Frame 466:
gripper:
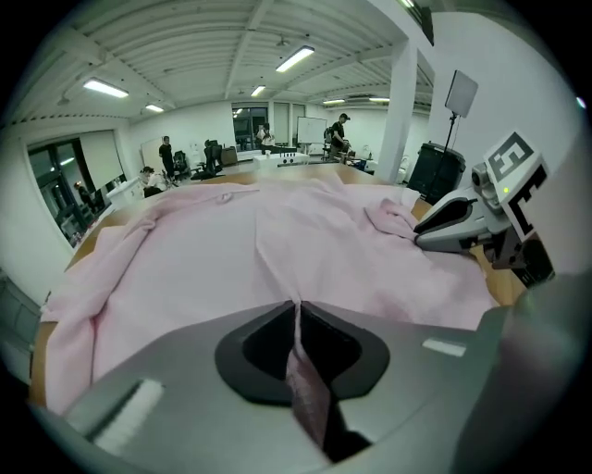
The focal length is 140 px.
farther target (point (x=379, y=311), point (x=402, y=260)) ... point (x=402, y=260)
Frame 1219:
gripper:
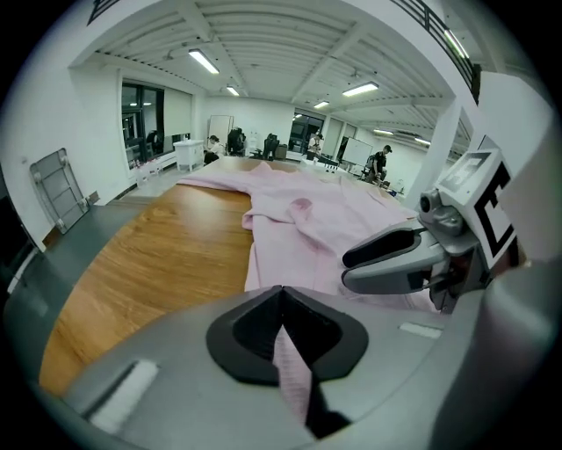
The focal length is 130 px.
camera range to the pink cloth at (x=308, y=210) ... 282 mm
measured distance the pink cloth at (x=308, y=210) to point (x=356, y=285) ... 190 mm
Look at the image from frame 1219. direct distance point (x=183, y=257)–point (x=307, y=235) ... 188 mm
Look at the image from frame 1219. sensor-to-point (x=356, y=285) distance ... 115 mm
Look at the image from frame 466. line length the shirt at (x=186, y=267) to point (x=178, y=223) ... 120 mm
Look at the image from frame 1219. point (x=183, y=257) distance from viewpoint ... 152 mm
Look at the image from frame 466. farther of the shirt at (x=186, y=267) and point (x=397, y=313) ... the shirt at (x=186, y=267)
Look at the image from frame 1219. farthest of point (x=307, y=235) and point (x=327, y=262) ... point (x=307, y=235)
